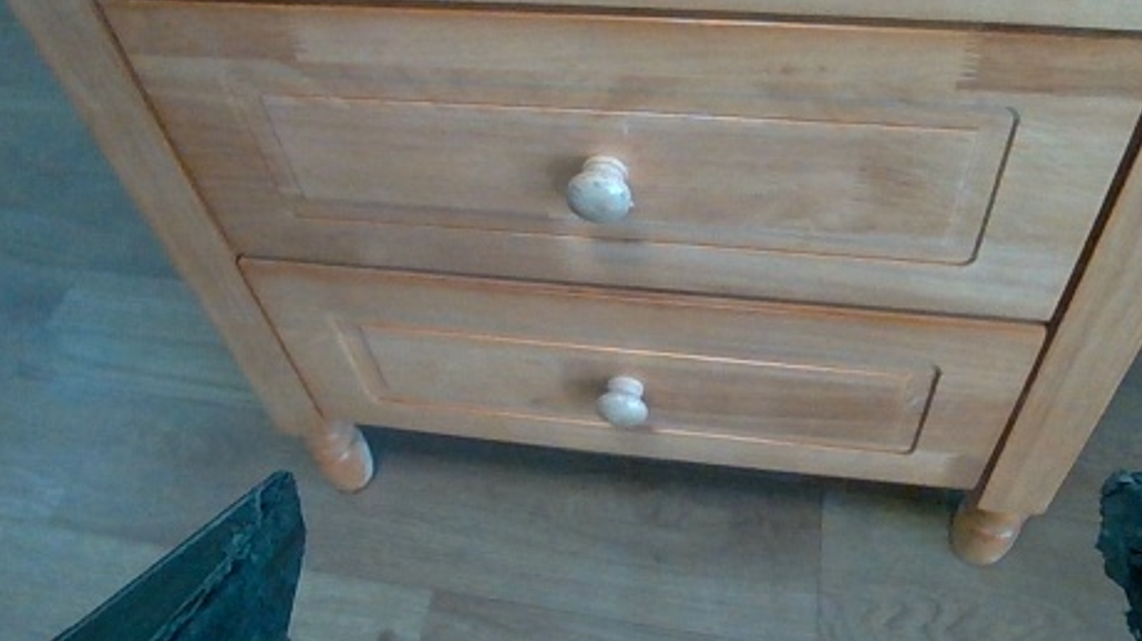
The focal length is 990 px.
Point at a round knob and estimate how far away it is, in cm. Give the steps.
Pixel: (599, 197)
Endpoints: (599, 157), (599, 222)
Span in pixels = 222 - 157 = 65 px
Real span ≈ 2.4 cm
Distance from the camera = focal length · real span / span in pixels = 990 · 2.4 / 65 = 36.6 cm
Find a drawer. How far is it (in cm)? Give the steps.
Pixel: (832, 391)
Endpoints: (287, 345), (1012, 407)
Span in pixels = √((1012 - 287)² + (407 - 345)²) = 728 px
Real span ≈ 36.6 cm
Distance from the camera = focal length · real span / span in pixels = 990 · 36.6 / 728 = 49.8 cm
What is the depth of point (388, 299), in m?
0.474
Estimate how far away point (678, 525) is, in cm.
63.9
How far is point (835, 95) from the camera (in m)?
0.336
